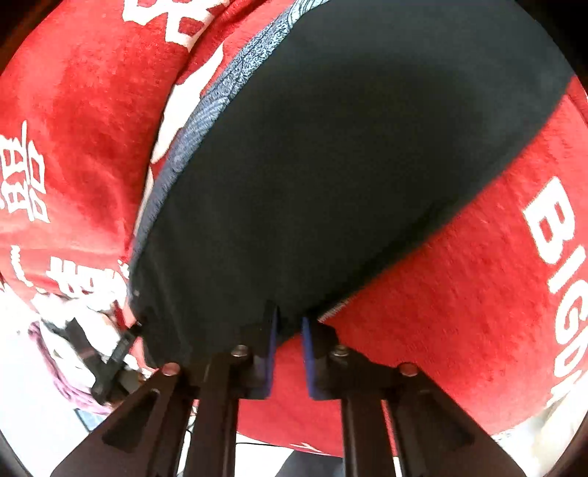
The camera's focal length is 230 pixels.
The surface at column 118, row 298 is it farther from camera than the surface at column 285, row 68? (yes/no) Yes
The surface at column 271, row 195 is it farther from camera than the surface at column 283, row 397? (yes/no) No
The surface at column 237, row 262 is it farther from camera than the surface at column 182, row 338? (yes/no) No
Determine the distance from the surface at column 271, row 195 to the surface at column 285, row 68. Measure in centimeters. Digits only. 8.5
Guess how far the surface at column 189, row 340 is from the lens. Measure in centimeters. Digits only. 23.8
